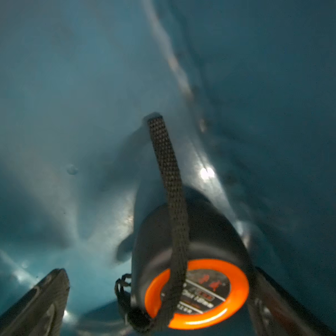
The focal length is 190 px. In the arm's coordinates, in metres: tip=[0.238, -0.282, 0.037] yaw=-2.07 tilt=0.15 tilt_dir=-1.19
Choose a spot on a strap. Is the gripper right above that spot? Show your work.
Strap: pixel (169, 180)
Where the gripper would land: (147, 274)
Error right in the picture ≈ 0.010 m
Error up in the picture ≈ 0.047 m
Picture right, in the arm's axes = (cos(yaw), sin(yaw)) = (cos(-2.07), sin(-2.07)) = (-0.479, -0.878)
Picture up, in the arm's axes = (-sin(yaw), cos(yaw)) = (0.878, -0.479)
Move = error right × picture right + error up × picture up = 0.010 × (-0.479, -0.878) + 0.047 × (0.878, -0.479) = (0.036, -0.031) m
New position = tip + move = (0.238, -0.282) + (0.036, -0.031) = (0.274, -0.313) m
Distance to move = √(0.036² + (-0.031)²) = 0.048 m
Lined up (within 0.02 m)? 0.048 ≥ 0.02, so no
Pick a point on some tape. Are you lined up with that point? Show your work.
Tape: pixel (192, 246)
Where the gripper would land: (147, 274)
Error right in the picture ≈ 0.017 m
Error up in the picture ≈ 0.027 m
Picture right, in the arm's axes = (cos(yaw), sin(yaw)) = (cos(-2.07), sin(-2.07)) = (-0.479, -0.878)
Picture up, in the arm's axes = (-sin(yaw), cos(yaw)) = (0.878, -0.479)
Move = error right × picture right + error up × picture up = 0.017 × (-0.479, -0.878) + 0.027 × (0.878, -0.479) = (0.016, -0.028) m
New position = tip + move = (0.238, -0.282) + (0.016, -0.028) = (0.254, -0.310) m
Distance to move = √(0.016² + (-0.028)²) = 0.032 m
Lined up (within 0.02 m)? 0.032 ≥ 0.02, so no
